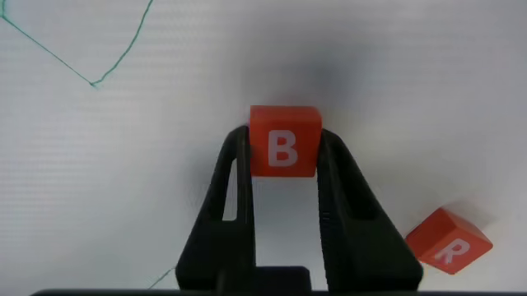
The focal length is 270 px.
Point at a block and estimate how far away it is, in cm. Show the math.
Pixel: (284, 127)
Opposite edges: (249, 141), (319, 141)
Size in pixels = 319 − 249 = 70 px
Real size ≈ 2.9 cm
Depth = focal length × real size / size in pixels = 270 × 2.9 / 70 = 11.2 cm
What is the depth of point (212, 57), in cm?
11.2
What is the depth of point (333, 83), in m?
0.12
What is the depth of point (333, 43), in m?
0.11
